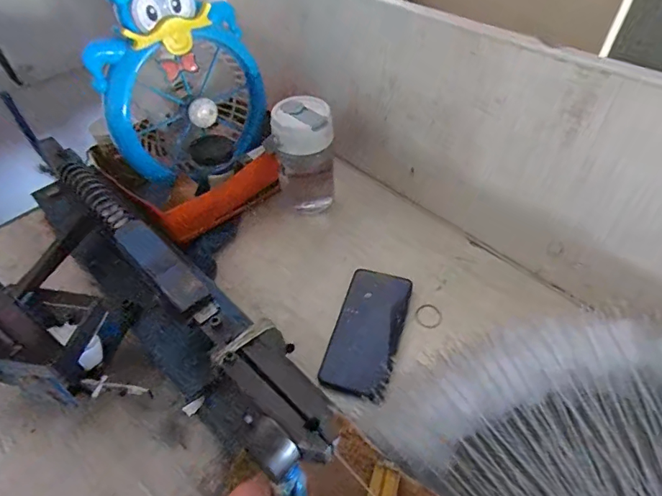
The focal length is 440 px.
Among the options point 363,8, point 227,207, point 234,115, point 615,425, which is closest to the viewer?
point 615,425

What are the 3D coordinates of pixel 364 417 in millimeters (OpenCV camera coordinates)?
(34, 173, 444)

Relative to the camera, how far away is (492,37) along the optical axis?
449mm

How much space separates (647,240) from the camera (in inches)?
17.50

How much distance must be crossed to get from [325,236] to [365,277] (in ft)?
0.30

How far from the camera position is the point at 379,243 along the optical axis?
60.4 cm

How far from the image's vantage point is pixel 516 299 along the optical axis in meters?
0.53

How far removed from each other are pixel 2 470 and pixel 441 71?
25.12 inches

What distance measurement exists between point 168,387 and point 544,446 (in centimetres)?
37.9

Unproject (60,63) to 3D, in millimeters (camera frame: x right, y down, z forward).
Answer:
(-511, -349, 824)

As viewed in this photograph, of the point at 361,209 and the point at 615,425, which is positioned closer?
the point at 615,425

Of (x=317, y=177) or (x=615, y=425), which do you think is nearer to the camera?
(x=615, y=425)

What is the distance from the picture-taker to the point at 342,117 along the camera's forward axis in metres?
0.65

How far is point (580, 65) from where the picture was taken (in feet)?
1.33

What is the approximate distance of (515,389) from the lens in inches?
15.16

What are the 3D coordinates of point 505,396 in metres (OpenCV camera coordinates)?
(0.154, 0.131, 0.384)

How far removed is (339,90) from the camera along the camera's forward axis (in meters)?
0.63

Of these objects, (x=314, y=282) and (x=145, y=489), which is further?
(x=314, y=282)

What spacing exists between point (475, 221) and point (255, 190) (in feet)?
1.03

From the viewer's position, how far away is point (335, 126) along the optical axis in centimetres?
65.6

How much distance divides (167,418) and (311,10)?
0.55 meters

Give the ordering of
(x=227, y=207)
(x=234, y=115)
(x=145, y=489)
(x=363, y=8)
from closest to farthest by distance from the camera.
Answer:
(x=145, y=489) → (x=363, y=8) → (x=227, y=207) → (x=234, y=115)

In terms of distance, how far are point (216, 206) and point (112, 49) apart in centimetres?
22.1
